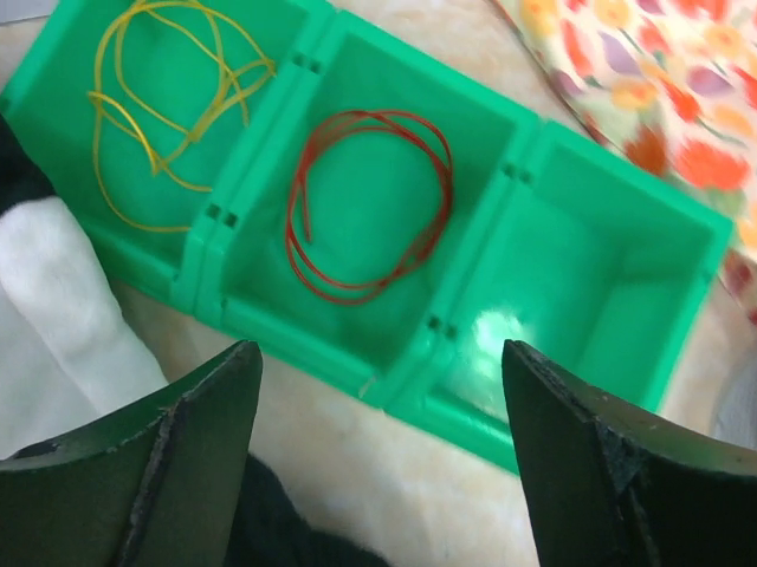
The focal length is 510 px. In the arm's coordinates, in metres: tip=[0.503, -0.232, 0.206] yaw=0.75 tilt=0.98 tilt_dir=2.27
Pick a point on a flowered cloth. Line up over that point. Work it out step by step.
Flowered cloth: at (718, 88)
Going straight down, the gripper lands at: (355, 345)
Error right in the image: about 0.235 m
Error up in the image: about 0.170 m
Image right, in the arm's axes = (cos(yaw), sin(yaw)) = (cos(0.75), sin(0.75)) = (0.732, 0.682)
Image up, in the arm's axes = (-sin(yaw), cos(yaw)) = (-0.682, 0.732)
Move = error right * image right + error up * image up = 0.235 * (0.732, 0.682) + 0.170 * (-0.682, 0.732) = (0.056, 0.285) m
New position = tip + move = (0.503, -0.232) + (0.056, 0.285) = (0.559, 0.053) m
Distance to move = sqrt(0.056^2 + 0.285^2) = 0.290 m
Lined up before moving (within 0.02 m)? 0.290 >= 0.02, so no
